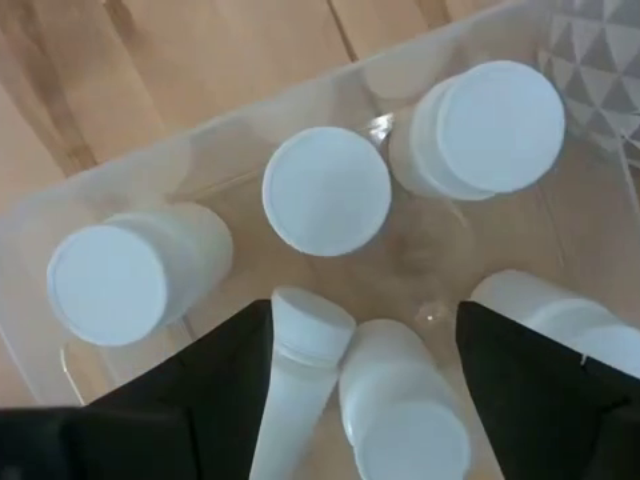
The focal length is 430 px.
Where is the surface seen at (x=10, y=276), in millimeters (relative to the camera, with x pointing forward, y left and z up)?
(200, 144, -17)

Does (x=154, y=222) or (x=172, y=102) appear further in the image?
(x=172, y=102)

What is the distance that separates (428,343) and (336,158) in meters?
0.13

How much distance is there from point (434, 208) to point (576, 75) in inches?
2.98

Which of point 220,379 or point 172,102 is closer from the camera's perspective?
point 220,379

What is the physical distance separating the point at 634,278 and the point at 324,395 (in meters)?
0.16

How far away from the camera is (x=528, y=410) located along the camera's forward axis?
0.07 metres

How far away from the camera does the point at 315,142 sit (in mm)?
118

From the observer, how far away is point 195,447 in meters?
0.06

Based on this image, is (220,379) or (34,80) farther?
(34,80)

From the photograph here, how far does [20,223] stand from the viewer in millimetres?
197

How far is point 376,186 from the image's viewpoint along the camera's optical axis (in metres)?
0.12

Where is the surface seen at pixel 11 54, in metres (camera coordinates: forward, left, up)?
(0.189, 0.134, 0.081)

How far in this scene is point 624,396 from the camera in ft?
0.19

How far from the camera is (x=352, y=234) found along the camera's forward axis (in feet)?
0.40

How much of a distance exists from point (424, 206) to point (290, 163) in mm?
98

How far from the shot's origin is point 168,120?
19.3 centimetres
